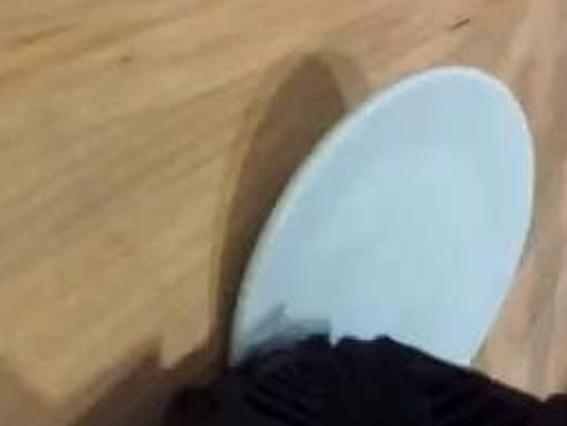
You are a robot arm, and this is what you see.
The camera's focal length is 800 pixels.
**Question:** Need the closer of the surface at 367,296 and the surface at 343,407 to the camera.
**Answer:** The surface at 343,407.

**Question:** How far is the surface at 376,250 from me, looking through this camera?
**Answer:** 20.3 cm.

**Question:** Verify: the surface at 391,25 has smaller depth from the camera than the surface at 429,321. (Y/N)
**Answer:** N.

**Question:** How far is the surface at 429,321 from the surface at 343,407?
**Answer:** 5.9 cm.

